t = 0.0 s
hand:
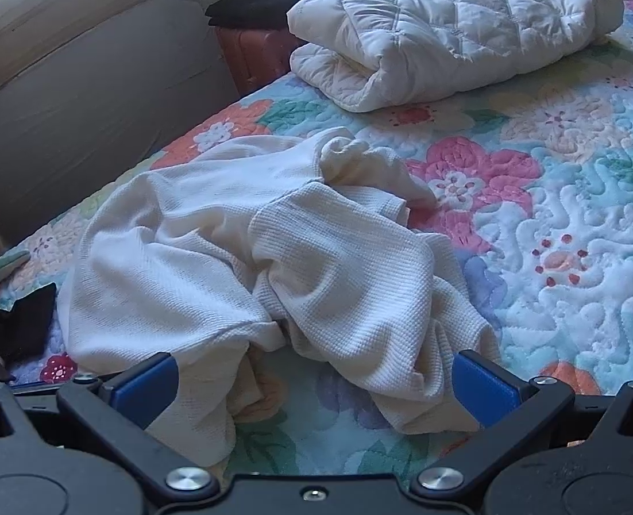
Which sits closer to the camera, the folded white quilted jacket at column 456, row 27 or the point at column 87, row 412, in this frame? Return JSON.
{"value": "point at column 87, row 412"}
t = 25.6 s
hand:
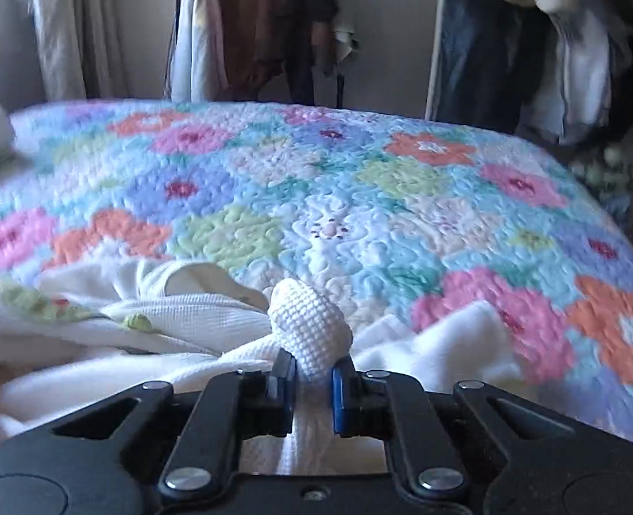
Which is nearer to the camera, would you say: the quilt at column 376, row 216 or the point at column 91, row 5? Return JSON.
{"value": "quilt at column 376, row 216"}
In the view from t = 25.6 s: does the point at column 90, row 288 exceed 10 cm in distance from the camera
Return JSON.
{"value": true}
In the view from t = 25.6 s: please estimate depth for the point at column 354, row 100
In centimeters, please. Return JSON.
{"value_cm": 132.9}
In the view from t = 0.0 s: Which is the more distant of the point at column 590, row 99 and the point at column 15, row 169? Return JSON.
{"value": "point at column 15, row 169"}
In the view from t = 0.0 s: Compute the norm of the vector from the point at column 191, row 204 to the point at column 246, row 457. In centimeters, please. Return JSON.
{"value_cm": 23.1}
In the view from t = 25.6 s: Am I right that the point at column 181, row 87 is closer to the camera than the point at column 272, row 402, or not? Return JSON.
{"value": false}
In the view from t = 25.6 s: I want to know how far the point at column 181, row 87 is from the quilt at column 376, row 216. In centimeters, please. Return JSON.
{"value_cm": 93.9}
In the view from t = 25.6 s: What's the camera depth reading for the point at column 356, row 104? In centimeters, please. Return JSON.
{"value_cm": 133.3}
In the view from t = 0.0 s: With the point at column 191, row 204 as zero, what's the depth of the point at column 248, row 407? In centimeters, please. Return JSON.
{"value_cm": -8.0}
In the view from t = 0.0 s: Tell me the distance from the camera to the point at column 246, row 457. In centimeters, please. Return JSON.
{"value_cm": 28.2}
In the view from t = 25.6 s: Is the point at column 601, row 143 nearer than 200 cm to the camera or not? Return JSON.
{"value": true}
